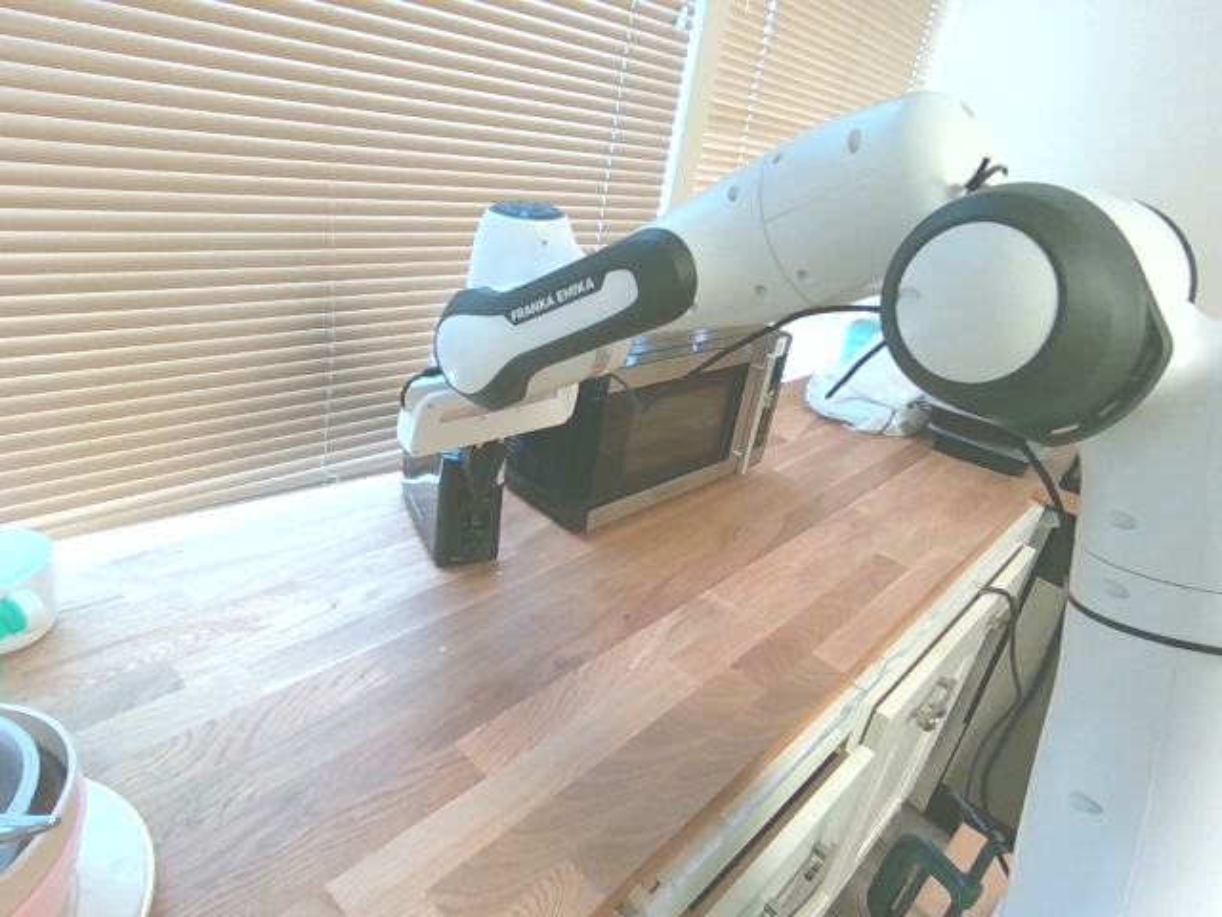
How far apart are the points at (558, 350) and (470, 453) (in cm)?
31.0
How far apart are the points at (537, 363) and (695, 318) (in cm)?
12.9
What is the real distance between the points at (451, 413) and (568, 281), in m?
0.281
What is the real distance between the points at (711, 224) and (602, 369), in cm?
22.0
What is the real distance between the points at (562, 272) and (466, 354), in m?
0.111
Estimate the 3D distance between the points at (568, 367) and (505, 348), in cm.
7.6
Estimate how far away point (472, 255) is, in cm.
69.5
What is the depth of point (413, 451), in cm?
75.9
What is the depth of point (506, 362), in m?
0.577
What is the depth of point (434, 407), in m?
0.740
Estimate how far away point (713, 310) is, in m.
0.495
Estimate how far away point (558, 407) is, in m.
0.850
